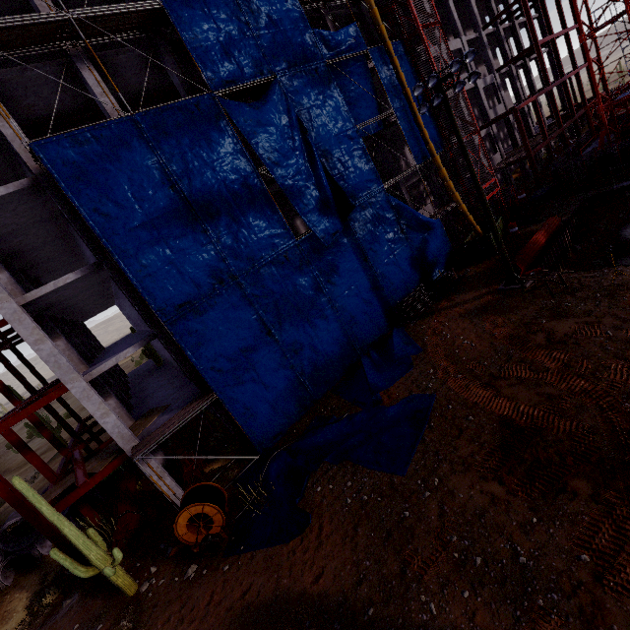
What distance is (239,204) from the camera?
1562 cm

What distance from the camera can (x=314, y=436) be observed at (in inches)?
582

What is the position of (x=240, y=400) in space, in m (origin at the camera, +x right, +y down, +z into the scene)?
(-3.60, 4.13, 15.27)

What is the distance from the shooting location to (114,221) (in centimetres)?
1283

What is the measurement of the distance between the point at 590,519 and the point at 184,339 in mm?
14344

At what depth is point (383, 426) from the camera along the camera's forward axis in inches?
511

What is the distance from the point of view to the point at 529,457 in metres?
9.05

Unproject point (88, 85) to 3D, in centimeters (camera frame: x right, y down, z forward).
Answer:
(-1021, -1035, 1418)

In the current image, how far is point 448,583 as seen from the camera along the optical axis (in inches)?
293

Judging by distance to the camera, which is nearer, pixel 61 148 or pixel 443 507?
pixel 443 507

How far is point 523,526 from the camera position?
7.65 meters

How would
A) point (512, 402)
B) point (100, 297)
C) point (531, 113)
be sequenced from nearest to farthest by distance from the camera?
point (512, 402)
point (100, 297)
point (531, 113)

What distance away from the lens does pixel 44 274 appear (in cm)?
2575

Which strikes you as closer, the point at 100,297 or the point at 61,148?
the point at 61,148

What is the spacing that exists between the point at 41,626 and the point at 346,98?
3083 cm

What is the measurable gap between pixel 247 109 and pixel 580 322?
58.5 feet

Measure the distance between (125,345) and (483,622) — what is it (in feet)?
64.6

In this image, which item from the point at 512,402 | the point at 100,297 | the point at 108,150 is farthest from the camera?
the point at 100,297

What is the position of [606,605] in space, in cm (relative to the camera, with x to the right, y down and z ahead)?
(546, 544, 589)

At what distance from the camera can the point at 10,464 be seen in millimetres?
59219

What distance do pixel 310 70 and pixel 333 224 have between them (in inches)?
357

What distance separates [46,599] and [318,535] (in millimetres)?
13898

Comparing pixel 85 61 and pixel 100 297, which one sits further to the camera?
pixel 100 297
